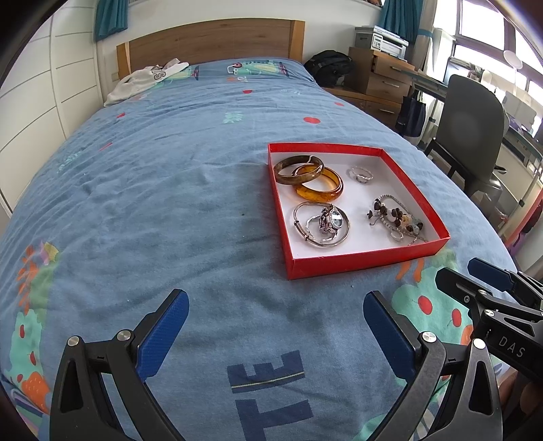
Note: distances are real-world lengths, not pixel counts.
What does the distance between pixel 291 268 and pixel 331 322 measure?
0.061 m

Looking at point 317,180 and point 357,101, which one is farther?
point 357,101

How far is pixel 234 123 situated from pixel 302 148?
0.220m

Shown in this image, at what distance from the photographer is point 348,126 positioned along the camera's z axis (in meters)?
0.466

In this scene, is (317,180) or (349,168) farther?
(349,168)

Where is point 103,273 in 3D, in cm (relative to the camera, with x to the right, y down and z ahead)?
(-20.6, 5.1, 18.3)

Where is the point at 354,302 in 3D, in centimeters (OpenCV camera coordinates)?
(7.5, 6.7, 18.1)

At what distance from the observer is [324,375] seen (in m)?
0.137

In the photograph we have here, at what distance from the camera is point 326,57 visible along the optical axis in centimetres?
120.4

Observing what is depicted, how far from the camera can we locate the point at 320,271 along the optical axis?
186 mm

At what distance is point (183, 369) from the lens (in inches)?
5.27

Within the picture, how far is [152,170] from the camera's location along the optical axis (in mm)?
297

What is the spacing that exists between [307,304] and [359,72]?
1897 mm

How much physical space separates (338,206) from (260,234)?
115 millimetres

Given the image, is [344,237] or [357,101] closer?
[344,237]

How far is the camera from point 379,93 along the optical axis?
1.296 metres

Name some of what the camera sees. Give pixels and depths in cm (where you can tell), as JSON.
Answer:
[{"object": "bed", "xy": [136, 204], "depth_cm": 24.9}, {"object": "white garment", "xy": [146, 81], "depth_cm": 88.0}, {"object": "small silver ring", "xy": [360, 175]}, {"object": "brown bangle", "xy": [298, 165]}, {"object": "amber bangle", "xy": [319, 187]}, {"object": "shallow red box", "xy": [343, 265], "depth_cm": 18.4}]

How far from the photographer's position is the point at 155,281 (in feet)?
0.603
